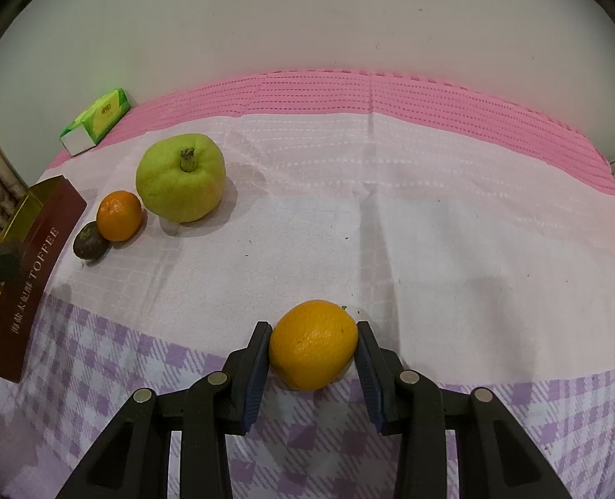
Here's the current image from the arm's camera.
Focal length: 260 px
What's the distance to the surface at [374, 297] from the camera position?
approximately 12.8 centimetres
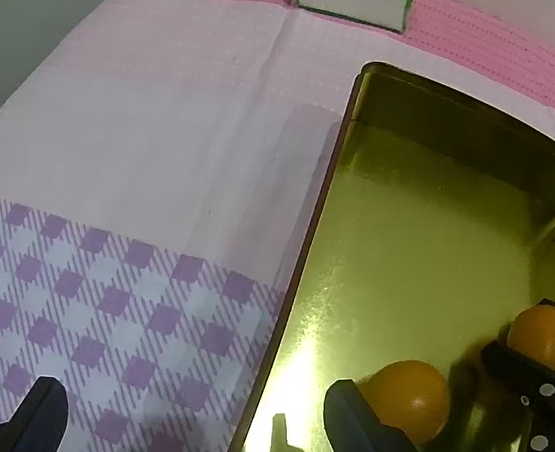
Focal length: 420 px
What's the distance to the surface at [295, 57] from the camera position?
approximately 28.5 centimetres
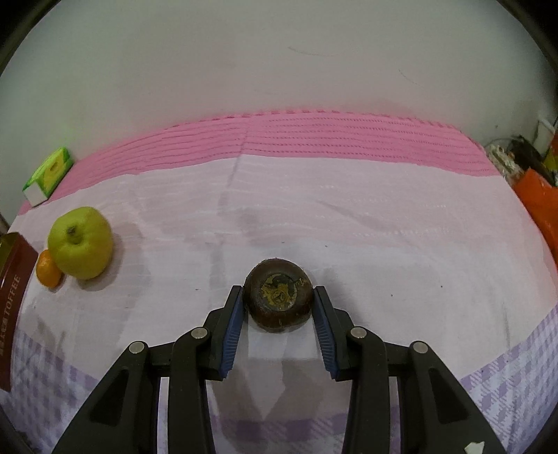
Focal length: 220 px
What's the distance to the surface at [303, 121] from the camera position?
approximately 29.1 centimetres
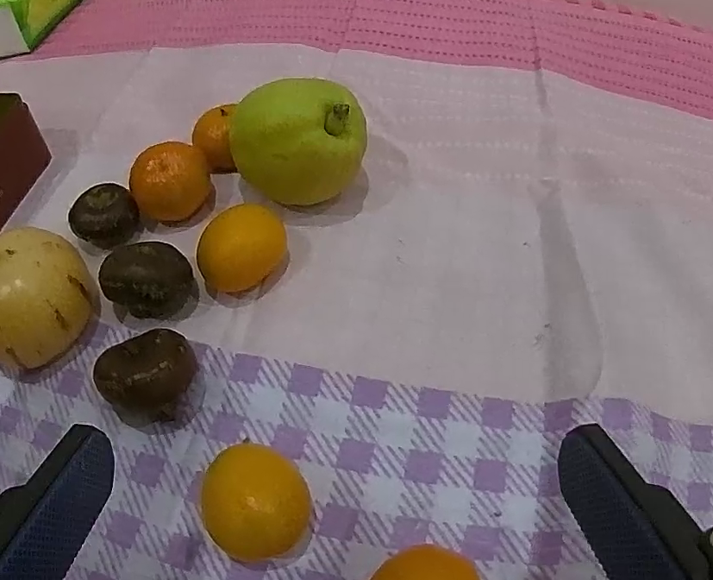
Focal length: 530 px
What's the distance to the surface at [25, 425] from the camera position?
approximately 19.2 centimetres
